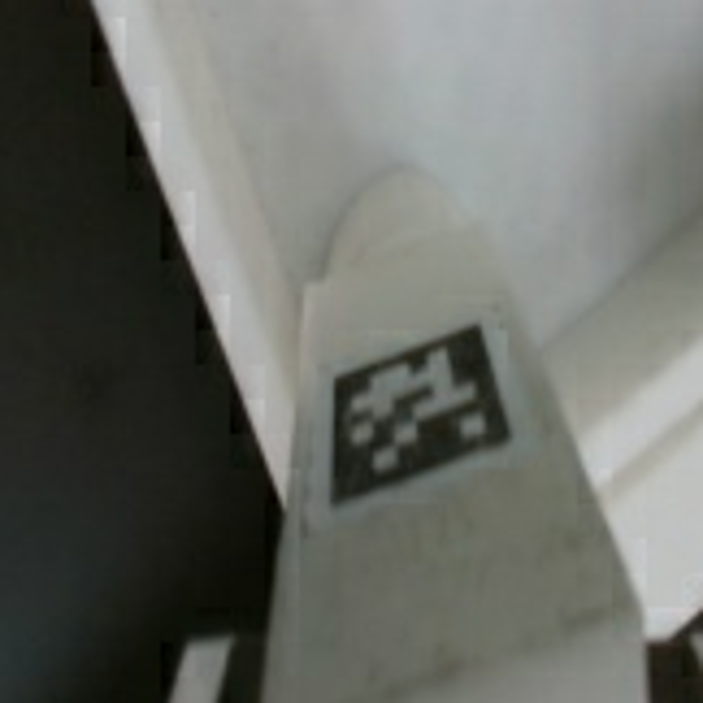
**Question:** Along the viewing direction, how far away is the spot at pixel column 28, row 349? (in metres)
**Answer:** Roughly 0.144 metres.

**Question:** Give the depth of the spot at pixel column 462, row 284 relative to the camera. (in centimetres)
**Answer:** Roughly 10.3 centimetres.

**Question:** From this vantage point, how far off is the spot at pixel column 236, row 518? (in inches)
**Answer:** Roughly 6.0 inches.

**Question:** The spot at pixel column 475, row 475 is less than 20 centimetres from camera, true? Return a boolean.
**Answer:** True

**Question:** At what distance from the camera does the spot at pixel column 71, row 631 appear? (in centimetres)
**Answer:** Roughly 15.8 centimetres.

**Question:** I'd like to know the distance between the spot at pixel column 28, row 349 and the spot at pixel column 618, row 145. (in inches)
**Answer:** Roughly 4.7 inches.

